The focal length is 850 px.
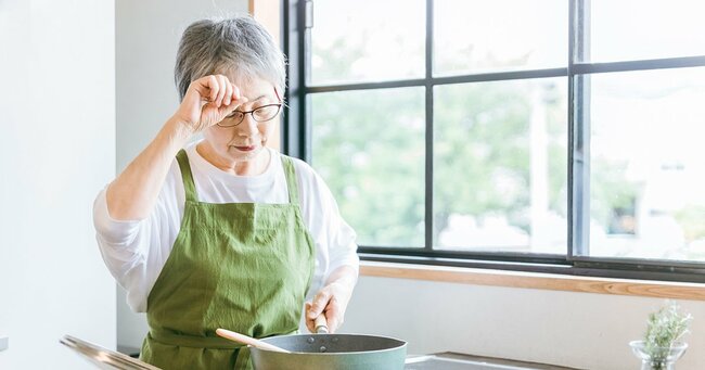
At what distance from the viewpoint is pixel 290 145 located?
305 centimetres

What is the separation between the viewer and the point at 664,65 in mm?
2307

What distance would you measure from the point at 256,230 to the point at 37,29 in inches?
40.5

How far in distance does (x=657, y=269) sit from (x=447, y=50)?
96 centimetres

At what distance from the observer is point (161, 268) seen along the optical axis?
5.05 ft

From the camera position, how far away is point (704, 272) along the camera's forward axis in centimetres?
223

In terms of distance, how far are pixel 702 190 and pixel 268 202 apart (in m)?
1.24

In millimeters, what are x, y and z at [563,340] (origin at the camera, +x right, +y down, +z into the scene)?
(582, 428, 2348)

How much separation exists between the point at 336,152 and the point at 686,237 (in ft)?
4.05

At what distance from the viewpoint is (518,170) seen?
2.63 metres

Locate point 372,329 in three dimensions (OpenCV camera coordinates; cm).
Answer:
(6, 46, 271)

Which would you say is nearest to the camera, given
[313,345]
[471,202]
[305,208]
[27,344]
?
[313,345]

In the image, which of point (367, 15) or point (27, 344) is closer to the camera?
point (27, 344)

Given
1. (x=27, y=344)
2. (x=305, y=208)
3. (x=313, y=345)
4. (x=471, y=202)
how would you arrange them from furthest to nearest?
(x=471, y=202), (x=27, y=344), (x=305, y=208), (x=313, y=345)

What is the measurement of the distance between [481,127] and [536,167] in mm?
225

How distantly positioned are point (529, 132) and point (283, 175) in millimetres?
1106

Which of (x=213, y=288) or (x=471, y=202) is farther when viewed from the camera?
(x=471, y=202)

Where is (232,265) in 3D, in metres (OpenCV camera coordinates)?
(-0.22, 0.15, 1.56)

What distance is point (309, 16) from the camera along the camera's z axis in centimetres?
304

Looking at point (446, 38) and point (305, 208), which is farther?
point (446, 38)

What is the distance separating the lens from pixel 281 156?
177 cm

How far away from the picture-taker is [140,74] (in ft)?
10.2

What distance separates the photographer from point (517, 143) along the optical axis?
8.64 ft
